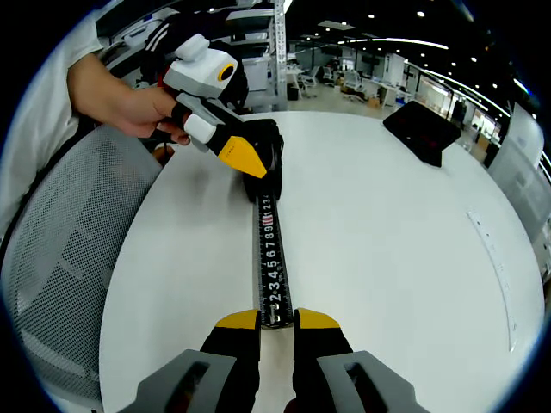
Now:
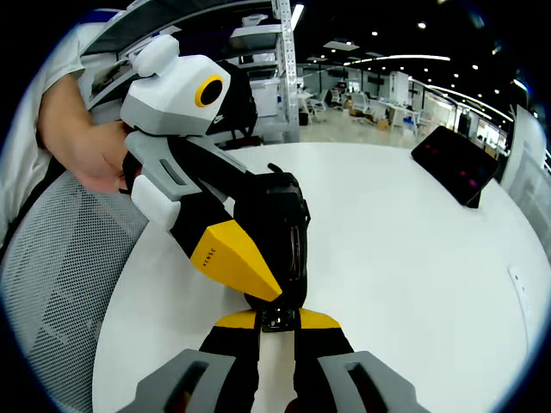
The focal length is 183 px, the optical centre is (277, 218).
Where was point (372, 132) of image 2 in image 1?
[362, 109]
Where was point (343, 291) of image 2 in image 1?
[309, 197]
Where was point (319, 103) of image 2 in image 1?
[310, 79]
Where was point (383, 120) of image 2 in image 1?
[374, 98]
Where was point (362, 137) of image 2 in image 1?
[352, 113]
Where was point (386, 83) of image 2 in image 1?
[380, 64]
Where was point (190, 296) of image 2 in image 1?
[201, 206]
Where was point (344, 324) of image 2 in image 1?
[310, 216]
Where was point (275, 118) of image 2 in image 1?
[265, 92]
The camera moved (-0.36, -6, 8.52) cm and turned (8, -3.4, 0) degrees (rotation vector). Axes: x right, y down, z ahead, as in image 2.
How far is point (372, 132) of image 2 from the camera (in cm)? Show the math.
Match in image 1: (362, 109)
Lens distortion: too large to triangulate
Depth ≈ 296.2 cm
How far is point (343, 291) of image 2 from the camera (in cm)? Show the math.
Match in image 1: (309, 197)
Lens distortion: too large to triangulate
Depth ≈ 14.8 cm
